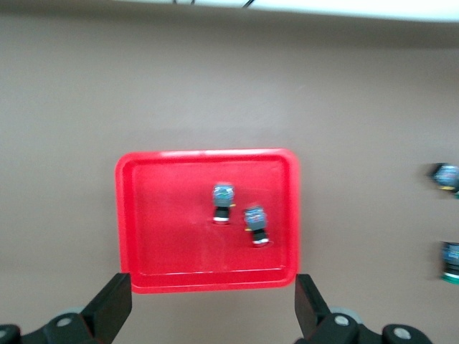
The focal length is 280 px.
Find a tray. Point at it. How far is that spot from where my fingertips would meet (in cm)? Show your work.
Where the fingertips would meet: pixel (214, 280), depth: about 16.4 cm
Tray: pixel (174, 250), depth: about 55.1 cm
Ahead = object depth - fingertip depth = 55.1 - 16.4 = 38.7 cm
Right of the fingertips: about -10.3 cm
Down from the fingertips: about 8.7 cm
Total distance = sqrt(ahead^2 + right^2 + down^2) = sqrt(38.7^2 + (-10.3)^2 + 8.7^2) = 41.0 cm
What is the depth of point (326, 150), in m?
0.545
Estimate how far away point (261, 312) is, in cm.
56.9
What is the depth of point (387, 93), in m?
0.541
